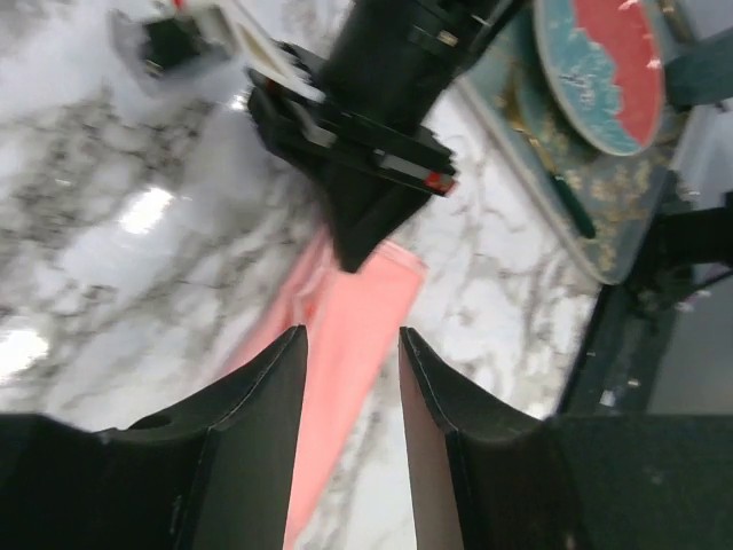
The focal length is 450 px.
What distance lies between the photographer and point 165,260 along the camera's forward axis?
0.24 meters

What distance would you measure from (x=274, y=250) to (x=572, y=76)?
13.87 inches

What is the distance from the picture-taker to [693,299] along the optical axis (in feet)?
1.92

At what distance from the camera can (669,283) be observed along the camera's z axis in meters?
0.52

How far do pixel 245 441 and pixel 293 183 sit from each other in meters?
0.23

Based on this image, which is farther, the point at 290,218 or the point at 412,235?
the point at 412,235

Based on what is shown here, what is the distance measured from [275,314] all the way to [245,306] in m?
0.02

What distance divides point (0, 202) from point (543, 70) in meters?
0.43

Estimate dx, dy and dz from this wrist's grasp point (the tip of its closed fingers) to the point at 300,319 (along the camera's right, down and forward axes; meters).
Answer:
(-0.035, 0.005, 0.122)

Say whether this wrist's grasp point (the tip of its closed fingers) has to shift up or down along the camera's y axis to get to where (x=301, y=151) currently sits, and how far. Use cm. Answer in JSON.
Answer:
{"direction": "up", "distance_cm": 7.7}

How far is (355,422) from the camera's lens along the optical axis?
29.9cm

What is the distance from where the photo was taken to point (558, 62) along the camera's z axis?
1.387 ft

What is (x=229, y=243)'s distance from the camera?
0.26 metres

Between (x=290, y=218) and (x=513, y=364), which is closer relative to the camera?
(x=290, y=218)

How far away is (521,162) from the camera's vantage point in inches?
15.79

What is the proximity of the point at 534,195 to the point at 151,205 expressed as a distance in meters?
0.33

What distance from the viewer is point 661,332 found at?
531 mm

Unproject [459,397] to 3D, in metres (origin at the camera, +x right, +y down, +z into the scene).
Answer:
(0.017, 0.022, 0.086)

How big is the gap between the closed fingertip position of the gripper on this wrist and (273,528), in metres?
0.06

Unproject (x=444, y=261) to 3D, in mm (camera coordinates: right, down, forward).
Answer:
(59, -15, 353)

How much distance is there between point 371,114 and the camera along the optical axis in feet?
0.65

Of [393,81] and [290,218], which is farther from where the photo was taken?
[290,218]

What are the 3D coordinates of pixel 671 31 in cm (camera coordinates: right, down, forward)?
(39.8, -32.8, 58.5)

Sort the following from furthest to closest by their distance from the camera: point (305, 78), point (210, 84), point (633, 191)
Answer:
point (633, 191)
point (210, 84)
point (305, 78)

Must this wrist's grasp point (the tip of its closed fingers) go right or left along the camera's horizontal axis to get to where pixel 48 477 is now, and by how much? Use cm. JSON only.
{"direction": "left", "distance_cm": 2.0}

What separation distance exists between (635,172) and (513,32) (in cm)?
23.1

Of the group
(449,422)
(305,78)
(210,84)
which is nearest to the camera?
(449,422)
